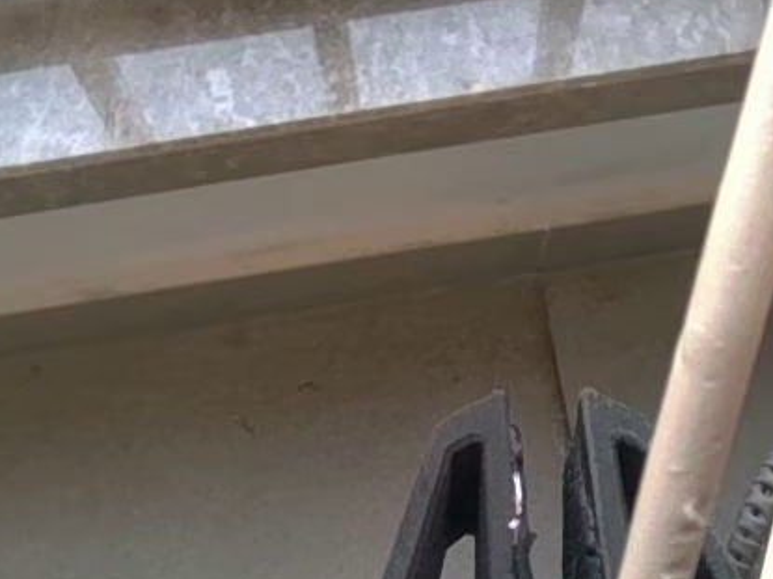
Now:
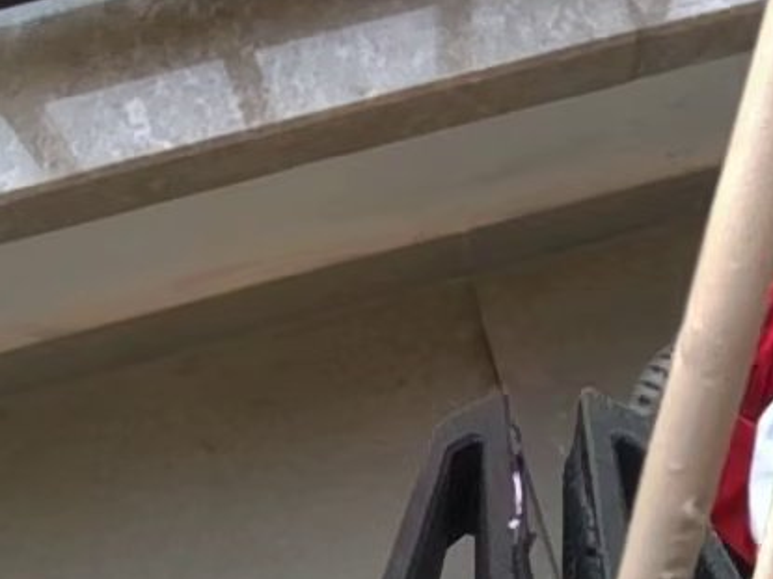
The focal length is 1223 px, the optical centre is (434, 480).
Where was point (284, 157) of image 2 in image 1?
[373, 145]
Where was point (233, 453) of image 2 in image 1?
[274, 436]
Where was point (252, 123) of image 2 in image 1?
[344, 108]
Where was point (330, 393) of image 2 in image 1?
[382, 383]
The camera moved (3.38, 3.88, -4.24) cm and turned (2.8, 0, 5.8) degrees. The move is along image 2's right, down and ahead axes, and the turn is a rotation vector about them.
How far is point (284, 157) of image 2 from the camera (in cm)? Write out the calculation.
Same point in image 1: (373, 145)
Lens distortion: small
Corrected for the turn = (373, 145) rotated by (-2.8, 0, -5.8) degrees = (344, 216)
Parallax in x = 344 - 284 = 60 px
Pixels from centre = 344 - 434 = -90 px
Depth = (focal length * move right - pixels from centre * move ahead) / parallax = (1223 * 3.38 - (-90) * (-4.24)) / 60 = (4133.74 - 381.6) / 60 = 3752.14 / 60 = 62.5 cm
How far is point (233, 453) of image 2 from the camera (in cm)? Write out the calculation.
Same point in image 1: (274, 436)
Lens distortion: small
Corrected for the turn = (274, 436) rotated by (-2.8, 0, -5.8) degrees = (273, 512)
Parallax in y = 512 - 453 = 59 px
Pixels from centre = 512 - 480 = 32 px
Depth = (focal length * move down - pixels from centre * move ahead) / parallax = (1223 * 3.88 - 32 * (-4.24)) / 59 = (4745.24 - (-135.68)) / 59 = 4880.92 / 59 = 82.7 cm
